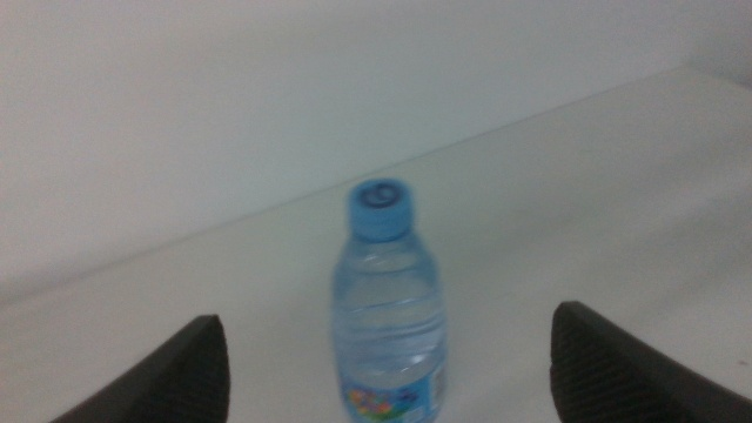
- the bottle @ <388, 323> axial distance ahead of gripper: 13.5 centimeters.
